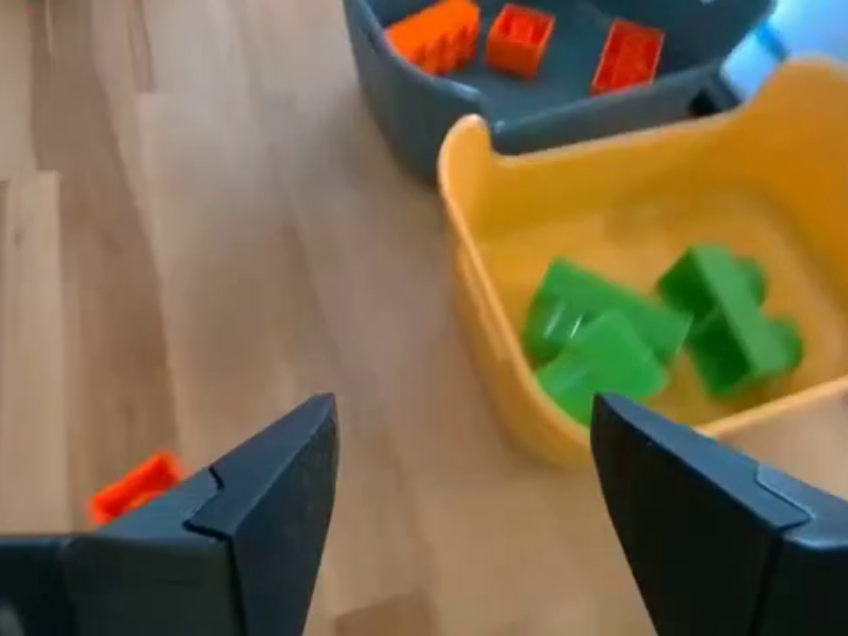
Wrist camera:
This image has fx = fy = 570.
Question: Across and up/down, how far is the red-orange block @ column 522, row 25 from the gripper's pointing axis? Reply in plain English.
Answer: Move 5.1cm right and 10.2cm up.

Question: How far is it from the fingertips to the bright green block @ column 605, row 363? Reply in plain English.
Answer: Estimated at 10.4cm.

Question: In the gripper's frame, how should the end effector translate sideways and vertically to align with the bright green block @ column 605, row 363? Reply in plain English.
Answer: Move the gripper 5.4cm right and 2.7cm down.

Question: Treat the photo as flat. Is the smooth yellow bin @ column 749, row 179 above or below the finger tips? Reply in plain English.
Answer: In the photo, the smooth yellow bin @ column 749, row 179 is above the finger tips.

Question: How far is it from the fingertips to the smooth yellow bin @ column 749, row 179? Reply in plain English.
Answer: Estimated at 26.5cm.

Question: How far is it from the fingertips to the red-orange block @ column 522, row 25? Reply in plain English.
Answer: Estimated at 30.6cm.

